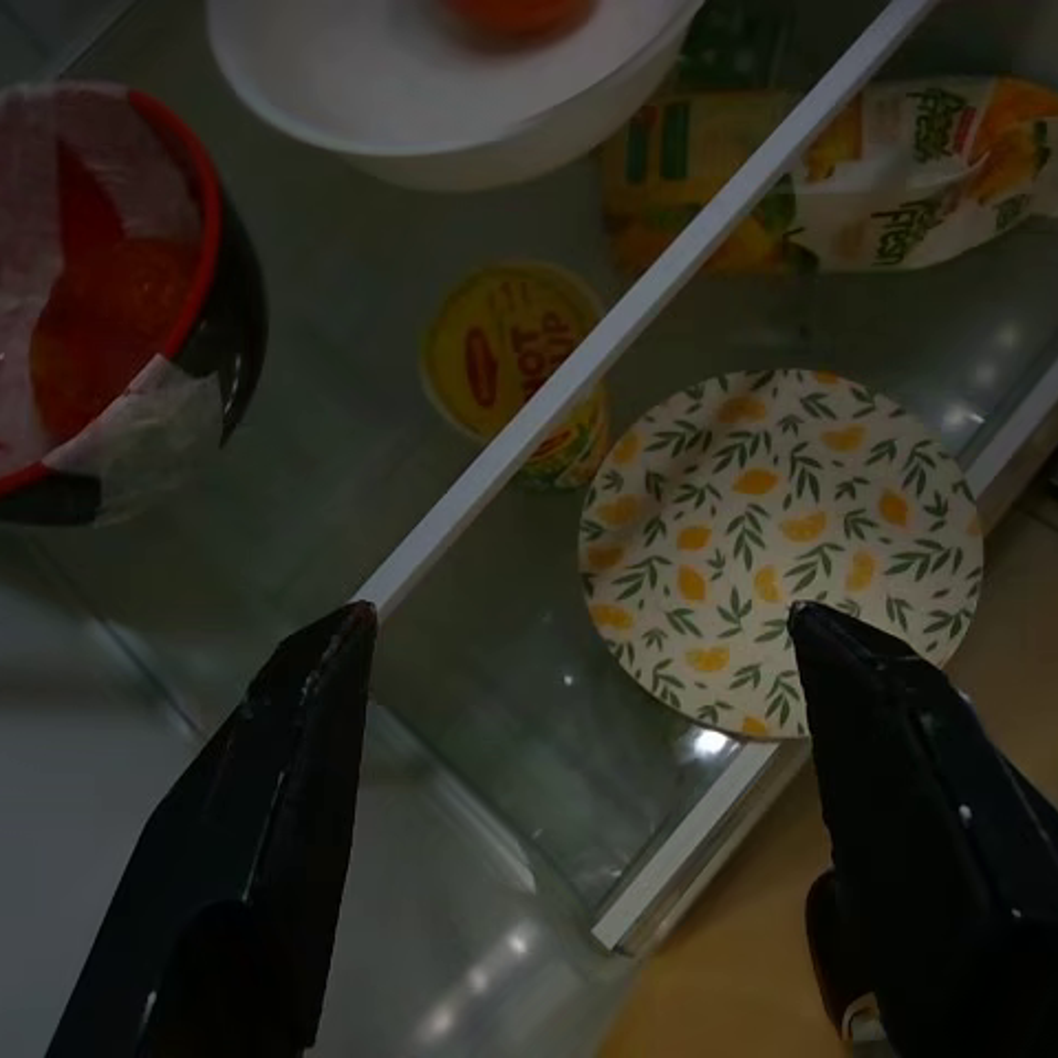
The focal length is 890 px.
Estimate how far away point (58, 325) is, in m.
0.210
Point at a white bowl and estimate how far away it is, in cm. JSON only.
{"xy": [441, 65], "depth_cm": 22.9}
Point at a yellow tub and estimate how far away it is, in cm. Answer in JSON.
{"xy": [519, 353], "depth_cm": 31.9}
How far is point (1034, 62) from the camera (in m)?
0.288
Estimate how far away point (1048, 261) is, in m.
0.343
